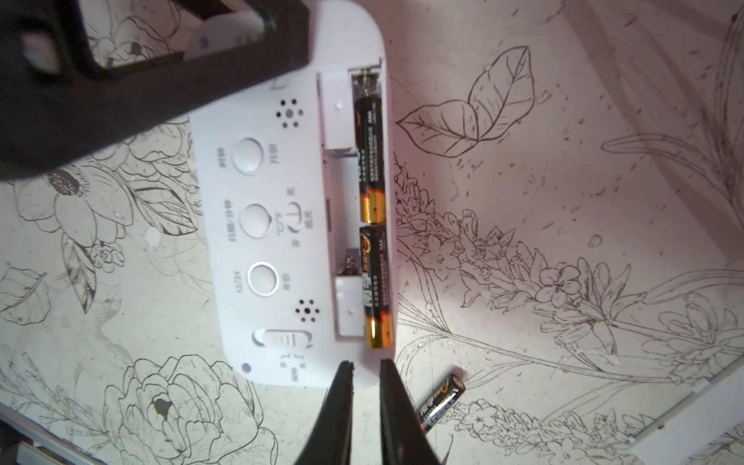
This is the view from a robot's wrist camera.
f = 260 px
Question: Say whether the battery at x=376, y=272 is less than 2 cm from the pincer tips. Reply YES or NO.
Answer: NO

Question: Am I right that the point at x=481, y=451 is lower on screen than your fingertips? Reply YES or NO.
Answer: YES

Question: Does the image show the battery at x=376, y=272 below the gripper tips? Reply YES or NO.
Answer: NO

